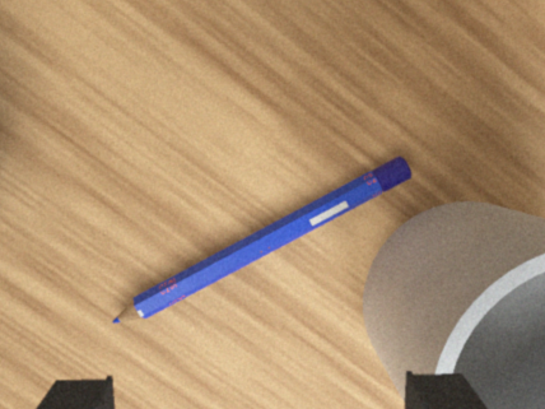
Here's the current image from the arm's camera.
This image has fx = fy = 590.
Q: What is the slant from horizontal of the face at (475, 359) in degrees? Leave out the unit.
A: 0
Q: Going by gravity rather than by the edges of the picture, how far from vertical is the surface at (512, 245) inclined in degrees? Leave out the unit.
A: 0
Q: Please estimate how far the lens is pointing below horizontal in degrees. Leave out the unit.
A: 83
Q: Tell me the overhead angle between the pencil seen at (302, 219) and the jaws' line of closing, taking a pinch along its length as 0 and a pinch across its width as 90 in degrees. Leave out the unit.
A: 28
